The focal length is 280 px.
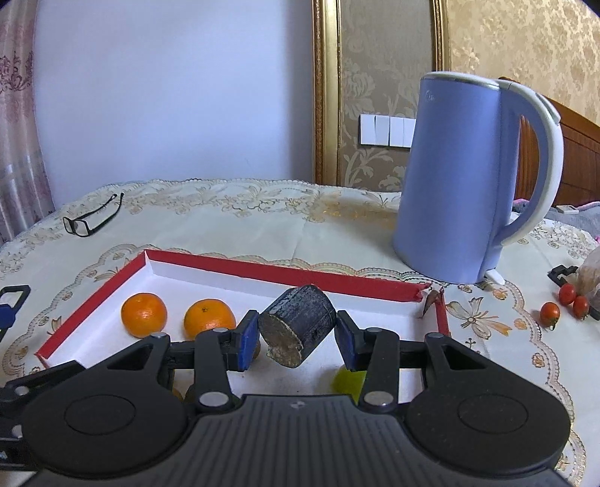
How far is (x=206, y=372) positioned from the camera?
6.7 centimetres

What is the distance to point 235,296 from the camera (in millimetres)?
273

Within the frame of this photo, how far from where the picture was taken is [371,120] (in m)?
0.712

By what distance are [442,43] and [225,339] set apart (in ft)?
2.980

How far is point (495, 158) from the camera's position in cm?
21.6

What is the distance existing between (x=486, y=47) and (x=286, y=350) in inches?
41.97

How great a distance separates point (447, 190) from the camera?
25.4 centimetres

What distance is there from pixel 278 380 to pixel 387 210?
357 mm

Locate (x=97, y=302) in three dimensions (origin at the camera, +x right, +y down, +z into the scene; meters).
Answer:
(-0.203, 0.053, 0.229)

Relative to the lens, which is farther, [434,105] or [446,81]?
[434,105]

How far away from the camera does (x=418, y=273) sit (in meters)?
0.309

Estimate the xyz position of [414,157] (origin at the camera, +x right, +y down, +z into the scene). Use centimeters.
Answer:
(13.4, -10.6, 28.9)

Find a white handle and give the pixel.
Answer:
(551, 156)

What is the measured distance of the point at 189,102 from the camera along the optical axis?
0.780 metres

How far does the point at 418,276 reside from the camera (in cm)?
30.4

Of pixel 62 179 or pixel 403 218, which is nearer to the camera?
pixel 403 218

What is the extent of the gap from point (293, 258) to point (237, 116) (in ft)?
2.186
